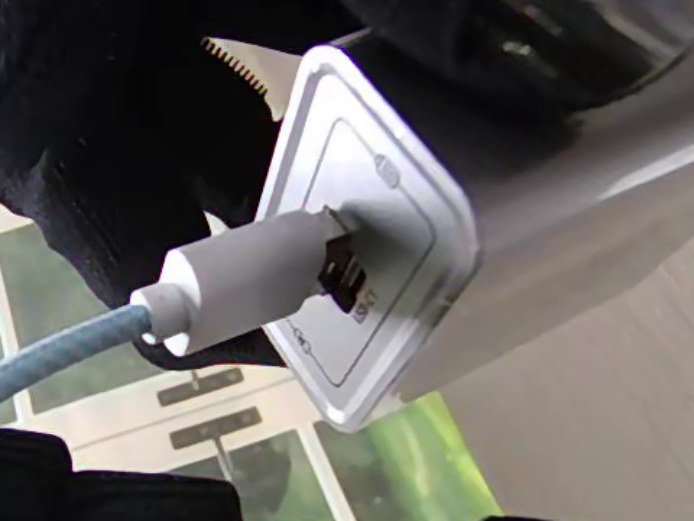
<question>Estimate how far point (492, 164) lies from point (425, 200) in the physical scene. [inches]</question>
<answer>0.3 in</answer>
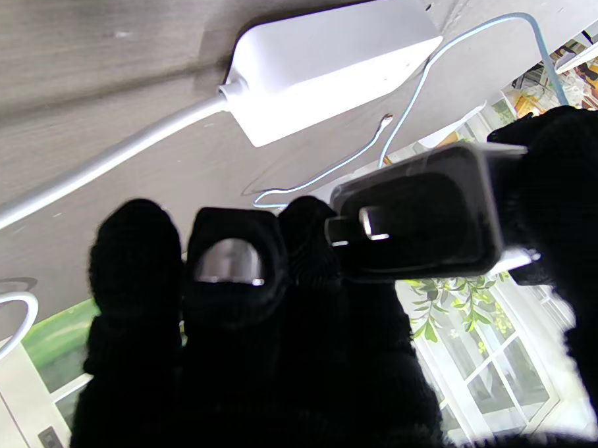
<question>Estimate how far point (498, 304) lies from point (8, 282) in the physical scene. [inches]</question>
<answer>40.9 in</answer>
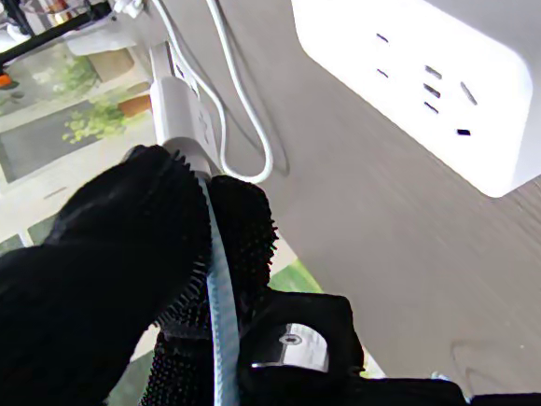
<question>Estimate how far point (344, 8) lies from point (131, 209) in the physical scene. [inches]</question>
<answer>4.7 in</answer>
